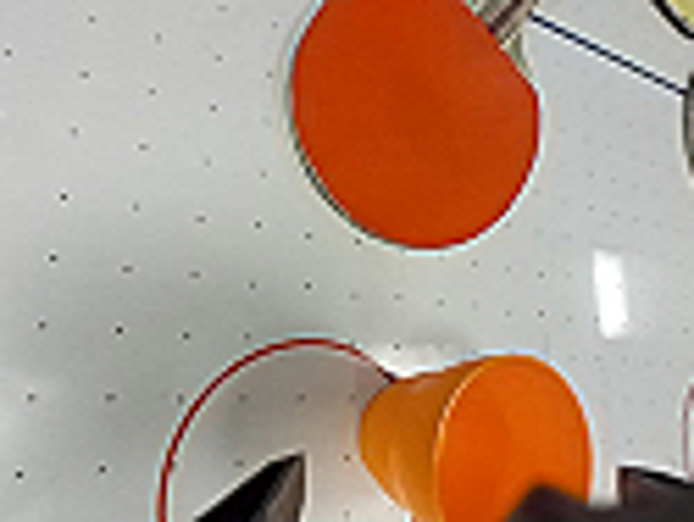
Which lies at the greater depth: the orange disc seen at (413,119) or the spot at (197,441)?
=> The orange disc seen at (413,119)
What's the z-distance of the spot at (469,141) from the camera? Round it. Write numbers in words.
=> Twenty-nine centimetres
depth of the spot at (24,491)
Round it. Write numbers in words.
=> Eighteen centimetres
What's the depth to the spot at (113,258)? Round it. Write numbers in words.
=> Twenty-one centimetres
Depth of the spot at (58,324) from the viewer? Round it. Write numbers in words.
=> Twenty centimetres
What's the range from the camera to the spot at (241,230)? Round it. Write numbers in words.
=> Twenty-three centimetres
